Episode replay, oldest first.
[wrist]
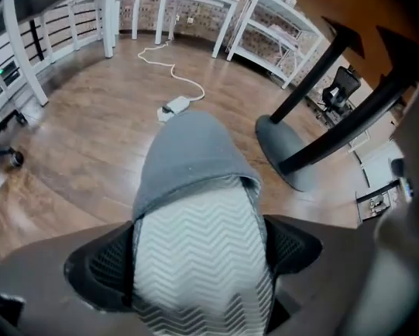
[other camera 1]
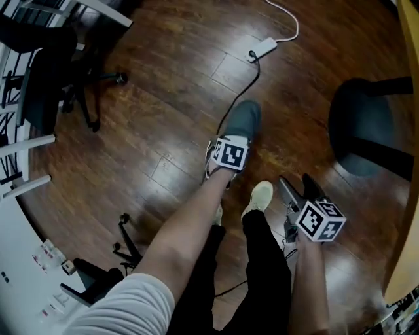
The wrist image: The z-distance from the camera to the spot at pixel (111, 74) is 0.527 metres.
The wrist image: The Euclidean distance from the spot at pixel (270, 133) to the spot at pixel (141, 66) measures 1.120 metres.
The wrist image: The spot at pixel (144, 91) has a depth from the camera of 0.554 metres.
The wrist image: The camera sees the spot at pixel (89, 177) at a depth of 0.304 metres.
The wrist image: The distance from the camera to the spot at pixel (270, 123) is 0.780 metres.
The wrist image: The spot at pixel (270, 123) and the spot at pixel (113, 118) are 0.979 metres apart.
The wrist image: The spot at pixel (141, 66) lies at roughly 0.662 metres from the camera.
